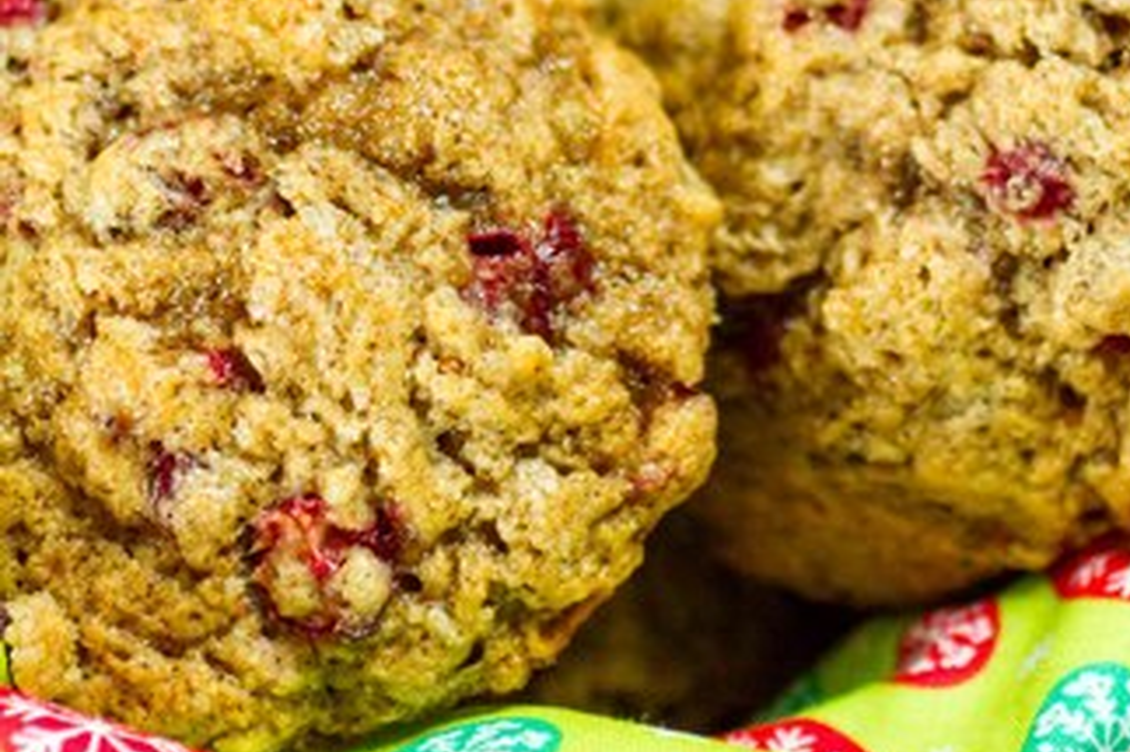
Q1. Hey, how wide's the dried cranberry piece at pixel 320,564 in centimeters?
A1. 1.1 centimetres.

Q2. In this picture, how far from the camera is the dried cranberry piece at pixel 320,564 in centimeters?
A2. 32.0 centimetres.

